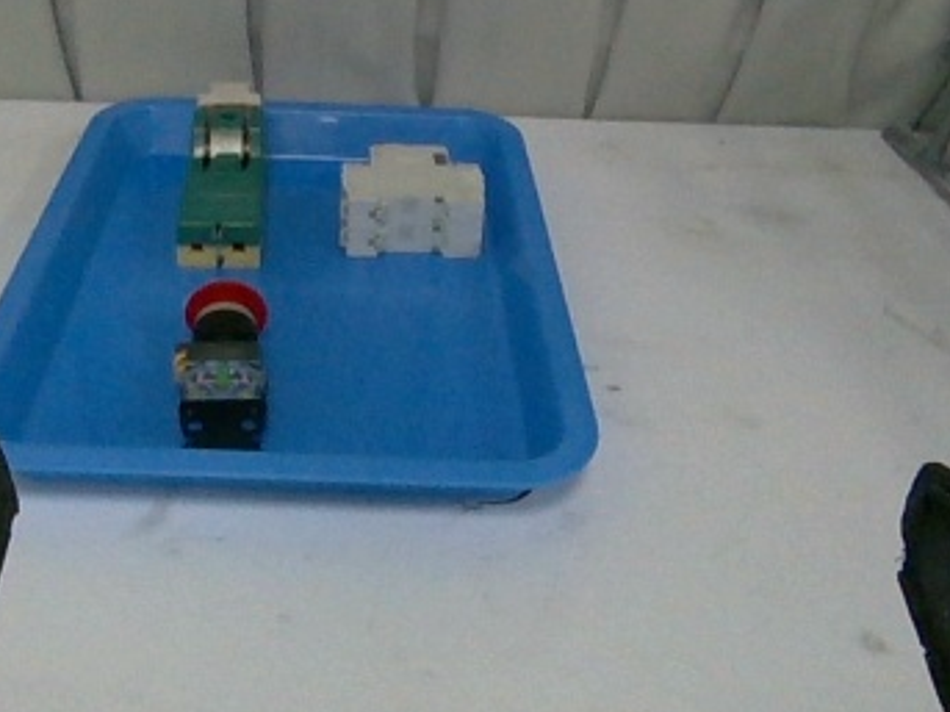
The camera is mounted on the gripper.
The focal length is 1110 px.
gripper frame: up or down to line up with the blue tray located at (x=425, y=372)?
down
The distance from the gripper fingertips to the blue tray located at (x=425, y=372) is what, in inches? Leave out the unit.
17.0
